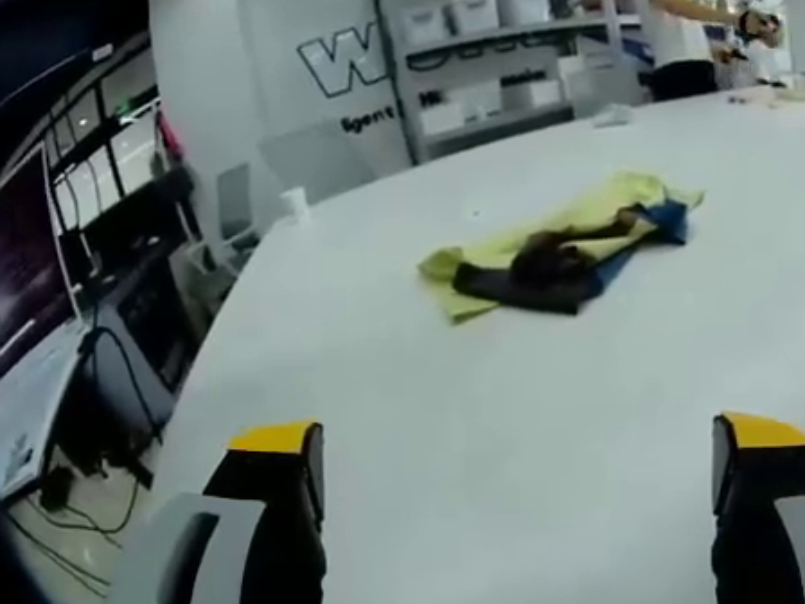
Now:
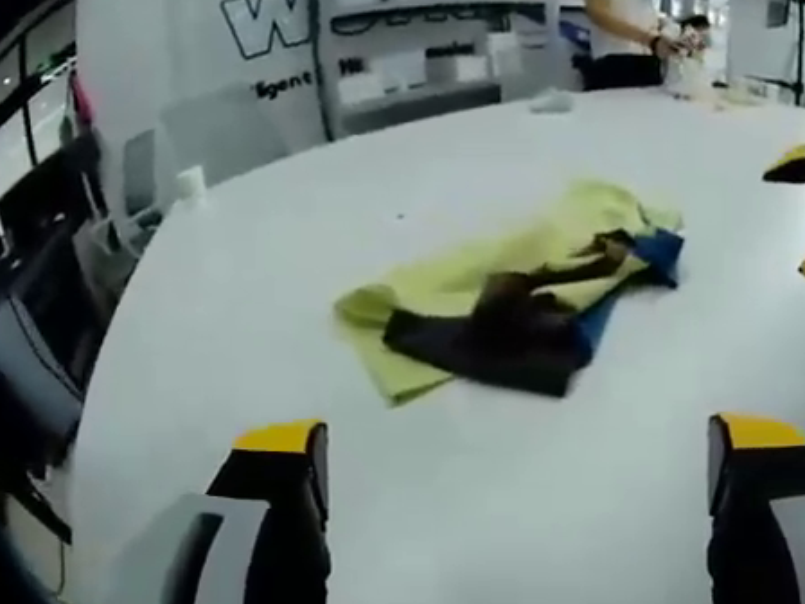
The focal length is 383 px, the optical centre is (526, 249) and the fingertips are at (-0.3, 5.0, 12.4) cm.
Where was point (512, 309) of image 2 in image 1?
[544, 256]
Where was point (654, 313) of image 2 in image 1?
[662, 265]
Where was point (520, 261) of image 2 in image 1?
[554, 224]
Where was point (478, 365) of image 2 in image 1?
[517, 297]
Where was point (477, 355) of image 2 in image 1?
[516, 289]
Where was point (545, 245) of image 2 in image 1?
[576, 214]
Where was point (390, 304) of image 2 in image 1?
[458, 260]
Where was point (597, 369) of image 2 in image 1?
[607, 300]
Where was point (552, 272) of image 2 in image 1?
[577, 231]
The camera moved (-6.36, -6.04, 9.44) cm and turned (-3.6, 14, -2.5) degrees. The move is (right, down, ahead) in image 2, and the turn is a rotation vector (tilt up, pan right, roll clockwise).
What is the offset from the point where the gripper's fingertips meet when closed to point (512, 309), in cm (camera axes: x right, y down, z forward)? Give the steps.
In image 1: (544, 256)
Lens distortion: small
Without the rotation = (544, 256) rotated by (3.6, -14, 2.5) degrees = (450, 230)
Disparity in y = 230 - 309 = -79 px
Pixels from centre = 230 - 249 = -19 px
Depth = (focal length * move down - pixels from centre * move ahead) / disparity = (383 * (-6.04) - (-19) * 9.44) / (-79) = (-2313.32 - (-179.36)) / (-79) = -2133.96 / (-79) = 27.0 cm
Right of the camera = (x - centre x) * depth / focal length = (512 - 526) * 27.0 / 383 = -1.0 cm
Down from the camera = (y - centre y) * depth / focal length = (309 - 249) * 27.0 / 383 = 4.2 cm
From the fingertips = (right, down, depth) - fingertips = (-1.0, 4.2, 27.0) - (-0.3, 5.0, 12.4) = (-0.7, -0.8, 14.6) cm
Is that point where the fingertips would close? no
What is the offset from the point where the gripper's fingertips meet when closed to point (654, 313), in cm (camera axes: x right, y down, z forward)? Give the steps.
In image 1: (662, 265)
Lens distortion: small
Without the rotation = (662, 265) rotated by (3.6, -14, 2.5) degrees = (563, 244)
Disparity in x = 563 - 654 = -91 px
Pixels from centre = 563 - 526 = 37 px
Depth = (focal length * move right - pixels from centre * move ahead) / disparity = (383 * (-6.36) - 37 * 9.44) / (-91) = (-2435.88 - 349.28) / (-91) = -2785.16 / (-91) = 30.6 cm
Right of the camera: about 10.8 cm
Down from the camera: about 5.4 cm
From the fingertips = (right, down, depth) - fingertips = (10.8, 5.4, 30.6) - (-0.3, 5.0, 12.4) = (11.1, 0.4, 18.2) cm
Is that point where the fingertips would close? no
